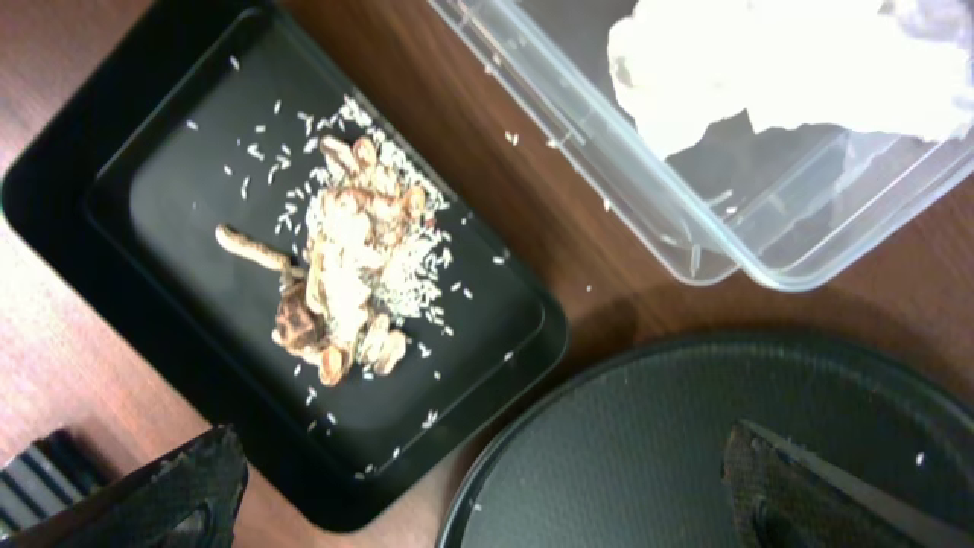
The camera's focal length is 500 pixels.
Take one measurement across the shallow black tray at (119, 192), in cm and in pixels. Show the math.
Real span ≈ 27.3 cm
Opposite edges: (99, 70), (466, 437)
Apparent span = sqrt((466 - 99)^2 + (437 - 70)^2) = 519 px
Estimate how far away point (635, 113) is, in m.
0.258
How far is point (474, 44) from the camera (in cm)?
27.6
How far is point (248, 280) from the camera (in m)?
0.296
